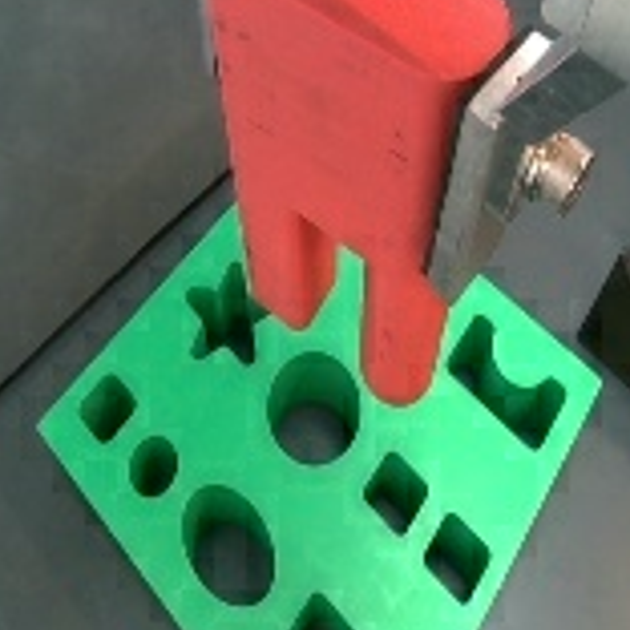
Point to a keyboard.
I don't see the keyboard anywhere in the frame.
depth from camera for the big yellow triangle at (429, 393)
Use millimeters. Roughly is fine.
I don't see a big yellow triangle.
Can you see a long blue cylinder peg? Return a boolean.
false
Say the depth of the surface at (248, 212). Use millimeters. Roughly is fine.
roughly 171 mm
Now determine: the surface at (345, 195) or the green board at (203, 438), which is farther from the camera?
the green board at (203, 438)
